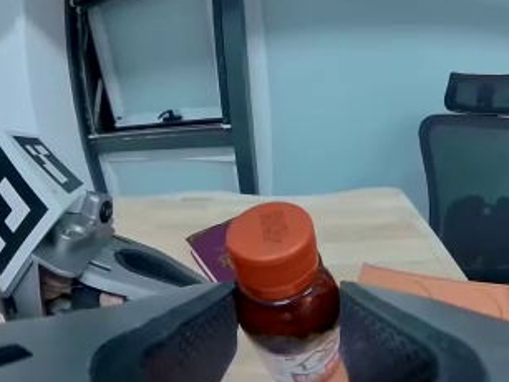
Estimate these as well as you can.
A grasp on the red cap requires a jaw opening of about 3 cm.
The small bottle is at a depth of 9 cm.
